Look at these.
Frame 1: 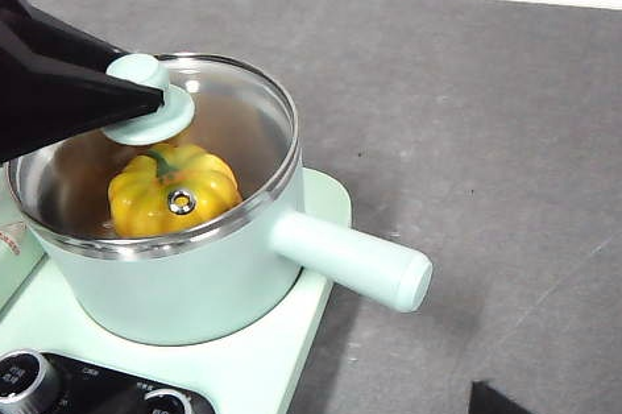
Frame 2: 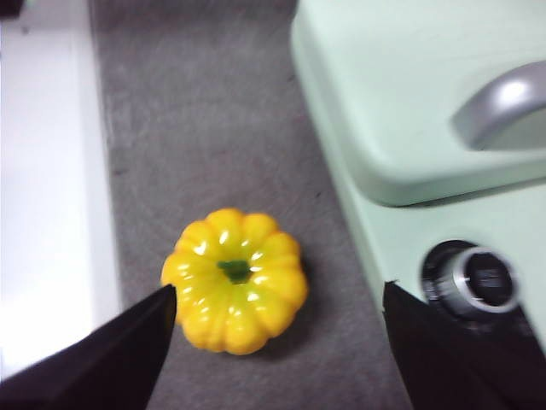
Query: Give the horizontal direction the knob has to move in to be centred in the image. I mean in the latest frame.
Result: Left.
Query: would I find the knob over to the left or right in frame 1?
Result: Left.
